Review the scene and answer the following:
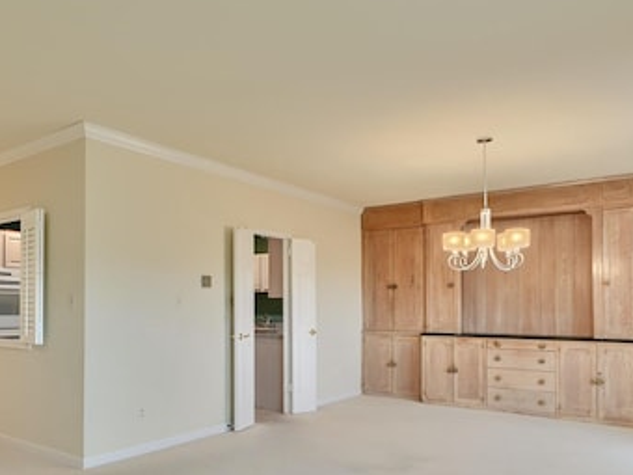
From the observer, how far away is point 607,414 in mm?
6560

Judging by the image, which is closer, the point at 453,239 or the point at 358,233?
the point at 453,239

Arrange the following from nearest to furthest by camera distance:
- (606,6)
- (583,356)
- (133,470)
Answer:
(606,6) < (133,470) < (583,356)

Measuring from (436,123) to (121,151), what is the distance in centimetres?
257

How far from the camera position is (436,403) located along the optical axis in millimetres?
7396

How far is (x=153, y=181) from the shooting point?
4838 millimetres

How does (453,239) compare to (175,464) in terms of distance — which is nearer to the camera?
(175,464)

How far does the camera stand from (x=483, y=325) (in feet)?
25.9

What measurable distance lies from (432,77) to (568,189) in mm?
4121

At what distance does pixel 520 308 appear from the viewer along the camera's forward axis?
25.3 ft

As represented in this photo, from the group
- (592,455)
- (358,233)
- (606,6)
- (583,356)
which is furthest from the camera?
(358,233)

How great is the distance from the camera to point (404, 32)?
3.12 metres

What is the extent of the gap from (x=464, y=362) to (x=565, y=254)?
5.99 ft

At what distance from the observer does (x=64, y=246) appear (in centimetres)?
426

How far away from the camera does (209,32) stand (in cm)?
295

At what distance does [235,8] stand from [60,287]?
8.98 ft

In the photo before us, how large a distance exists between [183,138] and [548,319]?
531cm

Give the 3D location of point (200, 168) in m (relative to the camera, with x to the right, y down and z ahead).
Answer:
(-1.17, -0.67, 5.37)

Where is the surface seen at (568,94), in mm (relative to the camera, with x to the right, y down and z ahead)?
(1646, -933, 4195)

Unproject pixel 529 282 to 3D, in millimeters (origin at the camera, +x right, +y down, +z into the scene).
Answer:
(2695, 632, 7716)

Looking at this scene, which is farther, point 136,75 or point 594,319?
point 594,319

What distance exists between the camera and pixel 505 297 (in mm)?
7830

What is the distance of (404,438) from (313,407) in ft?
4.89
